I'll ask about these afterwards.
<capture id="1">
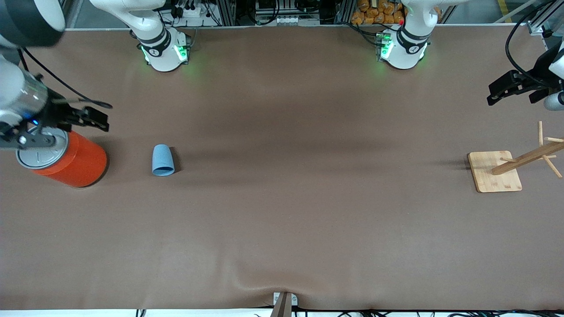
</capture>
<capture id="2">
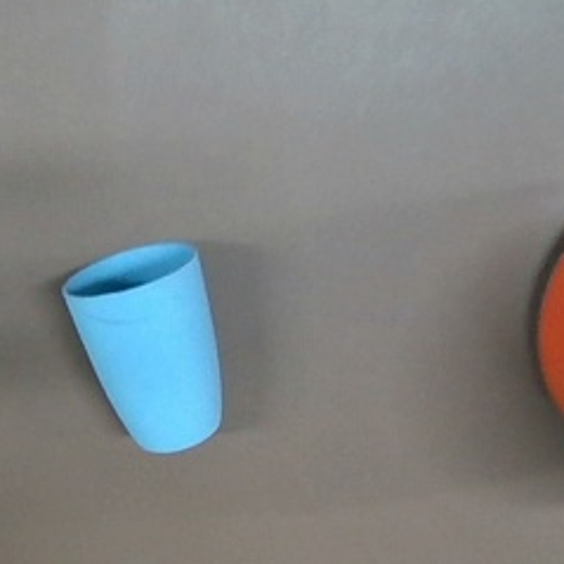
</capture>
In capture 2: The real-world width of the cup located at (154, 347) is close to 2.9 inches.
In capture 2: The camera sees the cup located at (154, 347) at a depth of 19.4 inches.
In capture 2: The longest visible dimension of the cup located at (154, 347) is 4.7 inches.
